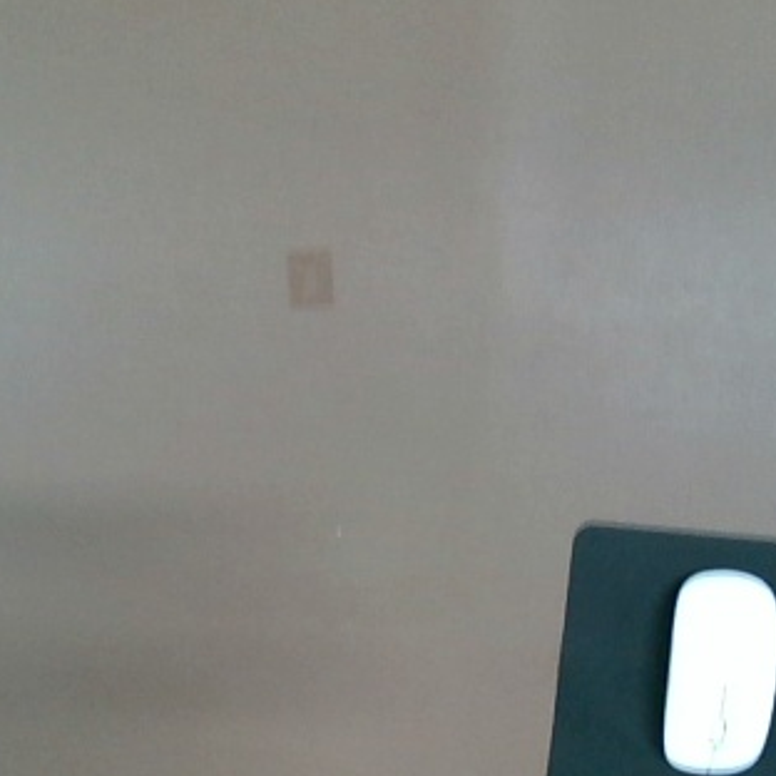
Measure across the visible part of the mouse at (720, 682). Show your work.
Actual size ≈ 11.7 cm
Edge pixels: (711, 774), (733, 571)
Size in pixels = √((733 − 711)² + (774 − 571)²) = 204 px
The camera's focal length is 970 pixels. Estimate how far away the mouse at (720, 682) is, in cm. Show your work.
Depth = focal length × actual size / size in pixels = 970 × 11.7 / 204 = 55.6 cm
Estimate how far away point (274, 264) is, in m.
0.512
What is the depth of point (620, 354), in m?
0.517
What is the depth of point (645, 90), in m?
0.498
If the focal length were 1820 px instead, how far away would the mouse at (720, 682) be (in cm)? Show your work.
Depth = focal length × actual size / size in pixels = 1820 × 11.7 / 204 = 104.4 cm
